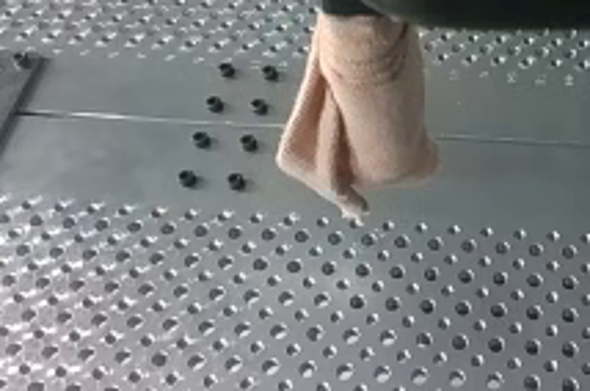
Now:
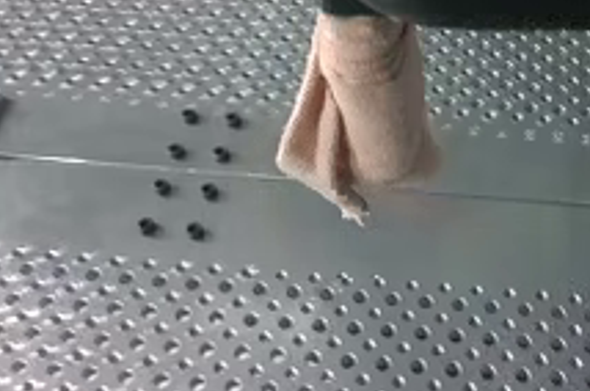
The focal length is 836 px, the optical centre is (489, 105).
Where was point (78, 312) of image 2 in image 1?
[122, 263]
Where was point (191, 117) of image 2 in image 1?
[228, 70]
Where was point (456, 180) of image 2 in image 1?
[494, 126]
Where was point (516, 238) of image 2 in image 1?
[558, 181]
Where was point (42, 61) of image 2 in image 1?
[77, 20]
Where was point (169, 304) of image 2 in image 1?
[212, 253]
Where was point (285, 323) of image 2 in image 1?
[328, 269]
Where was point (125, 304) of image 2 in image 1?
[168, 254]
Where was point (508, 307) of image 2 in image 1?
[552, 249]
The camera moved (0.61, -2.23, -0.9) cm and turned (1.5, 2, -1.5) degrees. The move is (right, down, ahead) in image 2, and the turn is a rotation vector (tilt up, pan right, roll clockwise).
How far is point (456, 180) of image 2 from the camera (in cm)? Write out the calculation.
In image 1: (494, 126)
Lens distortion: small
Corrected for the turn = (494, 126) rotated by (-1.5, -2, 1.5) degrees = (464, 148)
Disparity in y = 148 − 180 = -32 px
Pixels from centre = 148 − 105 = 43 px
Depth = (focal length × move down − pixels from centre × move ahead) ÷ disparity = (836 × (-2.23) − 43 × (-0.9)) ÷ (-32) = (-1864.28 − (-38.7)) ÷ (-32) = -1825.58 ÷ (-32) = 57.0 cm
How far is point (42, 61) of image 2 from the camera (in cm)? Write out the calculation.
In image 1: (77, 20)
Lens distortion: small
Corrected for the turn = (77, 20) rotated by (-1.5, -2, 1.5) degrees = (43, 29)
Disparity in y = 29 − 61 = -32 px
Pixels from centre = 29 − 105 = -76 px
Depth = (focal length × move down − pixels from centre × move ahead) ÷ disparity = (836 × (-2.23) − (-76) × (-0.9)) ÷ (-32) = (-1864.28 − 68.4) ÷ (-32) = -1932.68 ÷ (-32) = 60.4 cm
